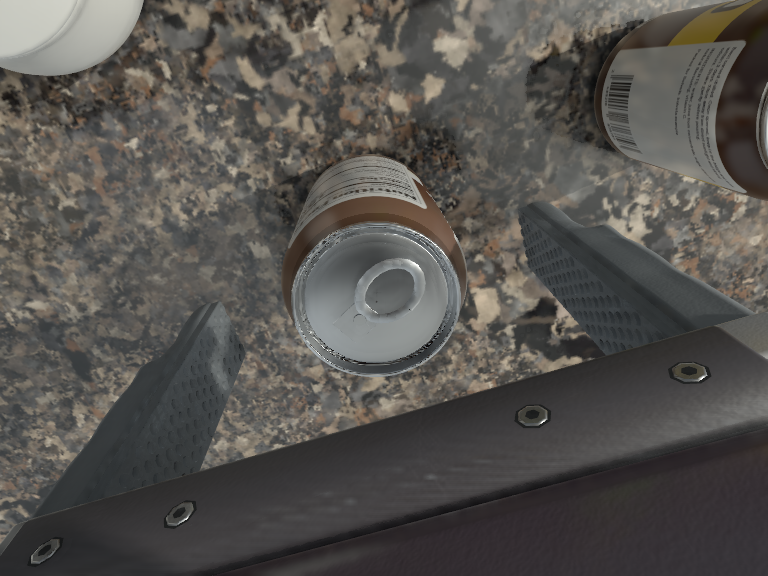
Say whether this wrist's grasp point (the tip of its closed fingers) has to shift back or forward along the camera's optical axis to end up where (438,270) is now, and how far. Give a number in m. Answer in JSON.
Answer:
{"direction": "back", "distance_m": 0.022}

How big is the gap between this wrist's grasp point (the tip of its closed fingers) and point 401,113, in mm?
107

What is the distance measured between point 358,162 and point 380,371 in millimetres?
98

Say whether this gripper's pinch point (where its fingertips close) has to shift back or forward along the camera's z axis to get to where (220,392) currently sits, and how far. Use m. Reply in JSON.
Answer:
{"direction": "back", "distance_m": 0.023}

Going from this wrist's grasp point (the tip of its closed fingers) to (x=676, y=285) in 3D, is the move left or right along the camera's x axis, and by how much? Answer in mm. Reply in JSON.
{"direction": "right", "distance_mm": 63}

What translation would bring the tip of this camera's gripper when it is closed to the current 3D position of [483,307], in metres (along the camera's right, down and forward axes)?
(0.061, 0.013, 0.109)

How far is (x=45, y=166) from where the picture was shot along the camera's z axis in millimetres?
251

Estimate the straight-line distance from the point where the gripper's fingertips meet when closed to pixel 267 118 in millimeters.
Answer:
116

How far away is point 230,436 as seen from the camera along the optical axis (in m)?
0.322

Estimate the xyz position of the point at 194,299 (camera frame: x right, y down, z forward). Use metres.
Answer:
(-0.106, 0.006, 0.283)

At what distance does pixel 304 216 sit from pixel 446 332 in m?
0.065

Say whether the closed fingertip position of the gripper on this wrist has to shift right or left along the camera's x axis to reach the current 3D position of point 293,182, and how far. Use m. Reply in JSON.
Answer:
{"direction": "left", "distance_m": 0.043}

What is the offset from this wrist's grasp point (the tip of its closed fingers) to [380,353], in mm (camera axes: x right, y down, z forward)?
(2, 24, -11)

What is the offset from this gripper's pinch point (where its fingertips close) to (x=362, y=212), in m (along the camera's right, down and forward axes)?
(-0.004, -0.022, -0.026)

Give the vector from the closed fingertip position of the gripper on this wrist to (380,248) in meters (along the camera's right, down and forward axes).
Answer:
(0.002, -0.011, -0.026)

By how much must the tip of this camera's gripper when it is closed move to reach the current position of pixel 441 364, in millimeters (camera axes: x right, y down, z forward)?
(38, 48, 123)

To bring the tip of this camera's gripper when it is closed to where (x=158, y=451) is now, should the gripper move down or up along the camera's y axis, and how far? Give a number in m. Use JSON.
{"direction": "down", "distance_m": 0.041}

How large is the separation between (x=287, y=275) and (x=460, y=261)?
0.058 m

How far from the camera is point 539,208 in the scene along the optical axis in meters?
0.167

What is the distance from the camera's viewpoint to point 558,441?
6.2 centimetres
